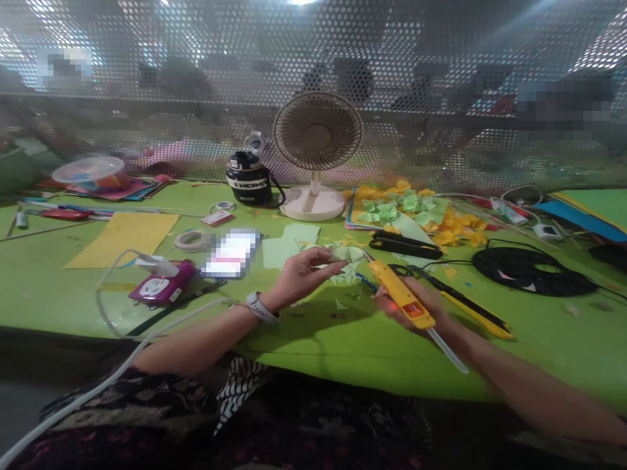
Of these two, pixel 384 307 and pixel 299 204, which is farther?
pixel 299 204

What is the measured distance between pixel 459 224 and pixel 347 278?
0.372 metres

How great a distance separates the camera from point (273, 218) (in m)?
0.561

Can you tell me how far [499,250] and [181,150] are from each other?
1131mm

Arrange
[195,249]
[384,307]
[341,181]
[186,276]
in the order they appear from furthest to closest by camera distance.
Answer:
[341,181], [195,249], [186,276], [384,307]

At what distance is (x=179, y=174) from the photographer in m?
0.713

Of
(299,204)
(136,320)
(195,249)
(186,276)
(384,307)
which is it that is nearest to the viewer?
(384,307)

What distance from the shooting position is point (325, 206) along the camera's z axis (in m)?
0.563

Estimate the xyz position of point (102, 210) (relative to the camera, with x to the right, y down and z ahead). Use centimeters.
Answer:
(-57.5, -8.8, 55.8)

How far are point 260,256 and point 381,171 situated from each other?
25.04 inches

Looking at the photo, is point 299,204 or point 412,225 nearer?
point 412,225

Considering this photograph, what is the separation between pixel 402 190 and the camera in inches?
24.49

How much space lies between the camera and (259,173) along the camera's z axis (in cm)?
53.7

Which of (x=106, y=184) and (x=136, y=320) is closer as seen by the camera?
(x=136, y=320)

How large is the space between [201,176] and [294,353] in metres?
0.745

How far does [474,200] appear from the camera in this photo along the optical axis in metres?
0.658

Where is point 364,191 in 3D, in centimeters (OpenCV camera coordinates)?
(15.7, -17.5, 61.9)

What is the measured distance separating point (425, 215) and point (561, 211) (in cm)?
40.3

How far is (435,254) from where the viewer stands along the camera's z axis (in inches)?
17.72

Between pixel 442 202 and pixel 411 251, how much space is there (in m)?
0.248

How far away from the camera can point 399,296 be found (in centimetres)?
22.2

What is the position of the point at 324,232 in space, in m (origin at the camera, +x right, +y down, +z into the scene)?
(0.028, -0.010, 0.520)

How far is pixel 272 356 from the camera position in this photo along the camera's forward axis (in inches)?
11.18
